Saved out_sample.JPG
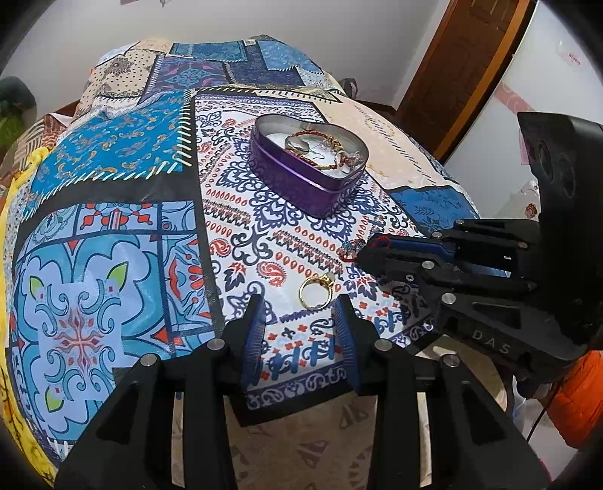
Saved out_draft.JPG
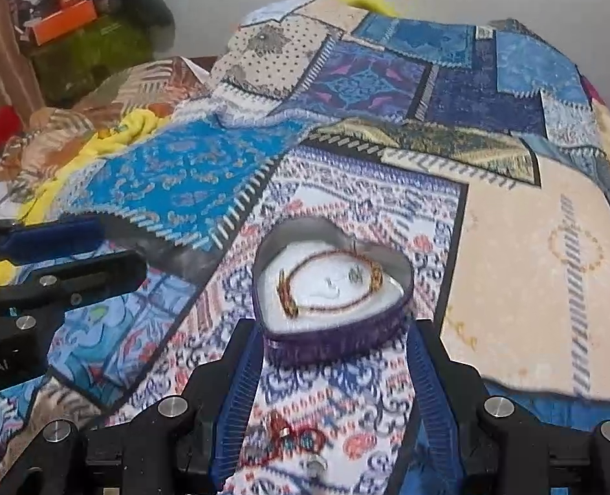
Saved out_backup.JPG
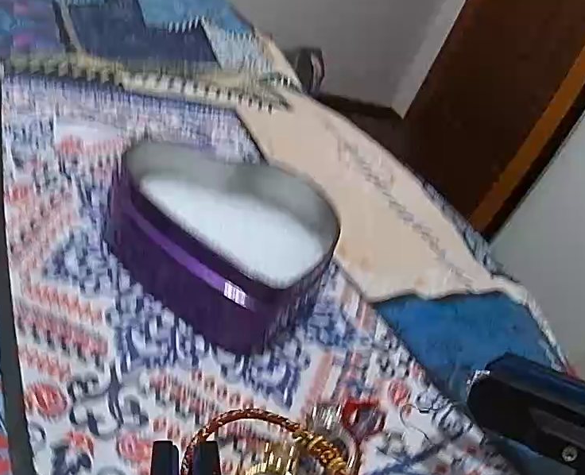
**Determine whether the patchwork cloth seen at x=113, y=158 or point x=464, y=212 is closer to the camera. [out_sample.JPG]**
patchwork cloth seen at x=113, y=158

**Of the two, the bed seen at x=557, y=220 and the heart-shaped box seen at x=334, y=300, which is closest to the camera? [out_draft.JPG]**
heart-shaped box

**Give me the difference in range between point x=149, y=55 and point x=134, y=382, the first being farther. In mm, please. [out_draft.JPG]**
1427

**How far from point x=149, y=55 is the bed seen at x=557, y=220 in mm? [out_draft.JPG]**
1900

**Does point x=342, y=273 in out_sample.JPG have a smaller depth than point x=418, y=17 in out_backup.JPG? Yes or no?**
yes

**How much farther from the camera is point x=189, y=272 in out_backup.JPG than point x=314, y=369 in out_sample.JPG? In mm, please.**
66

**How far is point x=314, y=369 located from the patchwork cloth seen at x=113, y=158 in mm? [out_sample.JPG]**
230

